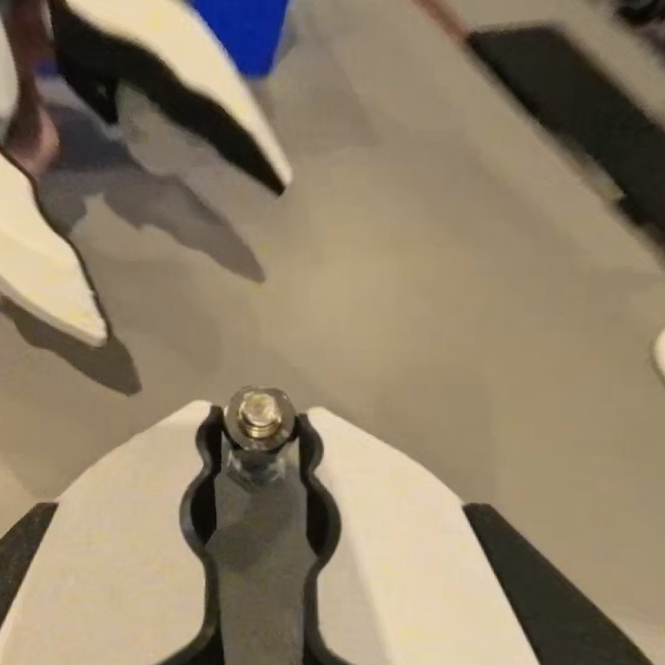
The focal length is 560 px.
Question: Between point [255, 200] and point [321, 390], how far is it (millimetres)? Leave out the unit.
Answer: 122

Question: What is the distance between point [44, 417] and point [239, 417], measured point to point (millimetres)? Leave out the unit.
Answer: 126

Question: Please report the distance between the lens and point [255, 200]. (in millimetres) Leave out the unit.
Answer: 321

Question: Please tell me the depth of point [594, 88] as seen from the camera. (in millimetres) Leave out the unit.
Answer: 495

